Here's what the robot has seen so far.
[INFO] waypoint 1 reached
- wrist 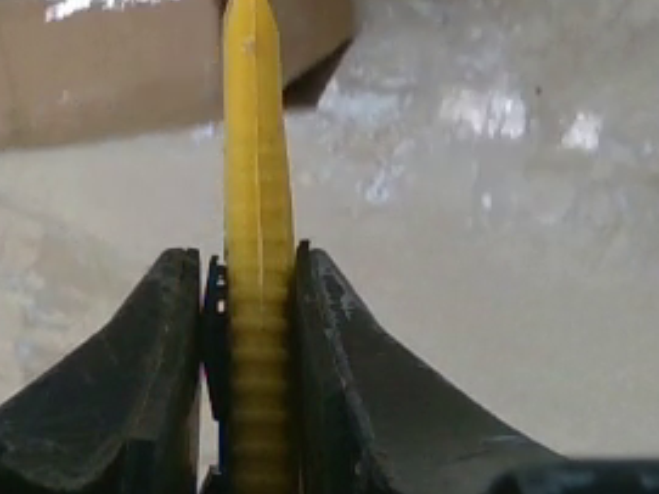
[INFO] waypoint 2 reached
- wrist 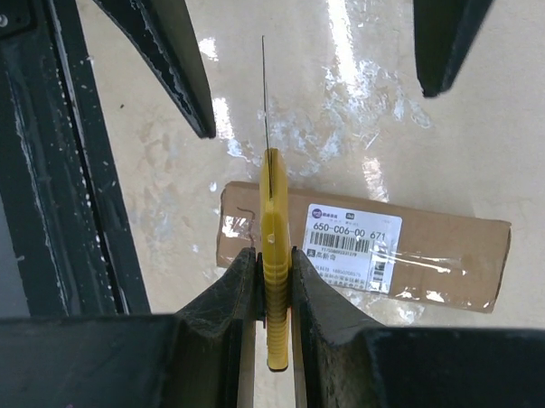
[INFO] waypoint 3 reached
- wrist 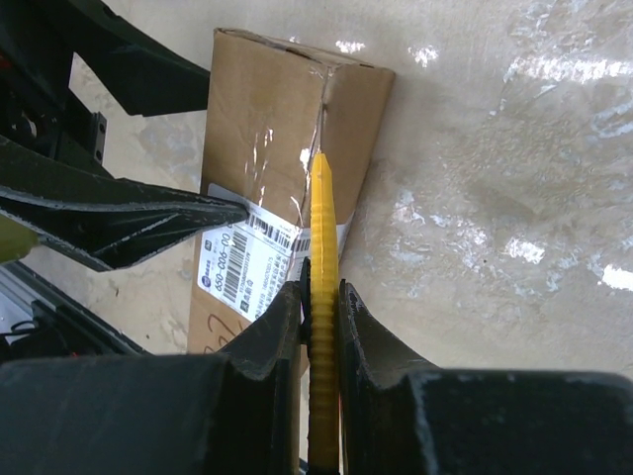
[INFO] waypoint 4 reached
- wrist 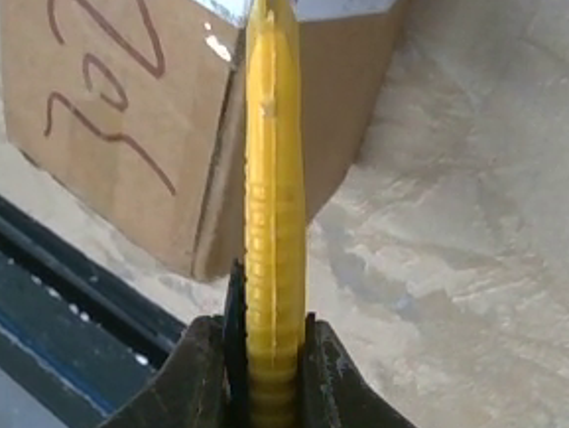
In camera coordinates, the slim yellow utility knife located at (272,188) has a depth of 0.115m.
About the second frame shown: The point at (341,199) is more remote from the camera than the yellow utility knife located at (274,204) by 0.200m.
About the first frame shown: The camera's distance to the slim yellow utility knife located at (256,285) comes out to 0.126m.
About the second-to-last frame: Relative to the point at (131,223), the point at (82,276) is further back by 0.333m.
